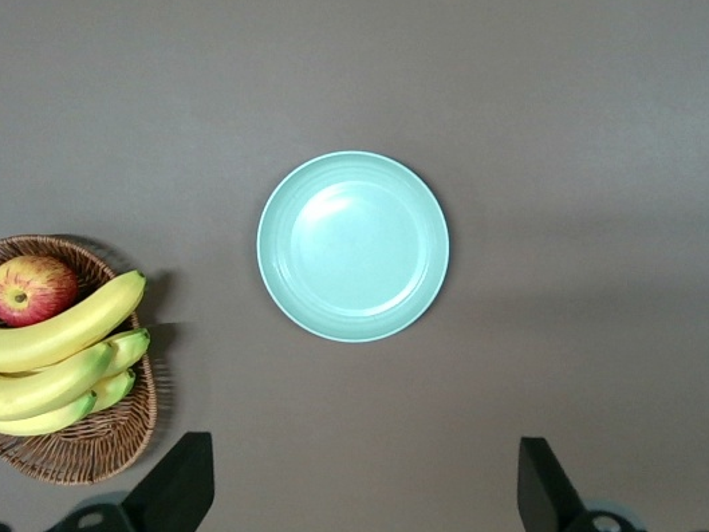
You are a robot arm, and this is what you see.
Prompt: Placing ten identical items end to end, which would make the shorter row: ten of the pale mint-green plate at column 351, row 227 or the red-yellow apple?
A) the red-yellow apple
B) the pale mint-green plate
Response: A

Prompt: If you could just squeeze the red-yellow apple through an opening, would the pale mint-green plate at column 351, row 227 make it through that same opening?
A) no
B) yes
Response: A

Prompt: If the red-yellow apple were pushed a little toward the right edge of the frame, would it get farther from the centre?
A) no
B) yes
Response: A

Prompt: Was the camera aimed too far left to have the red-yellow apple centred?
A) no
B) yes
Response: A

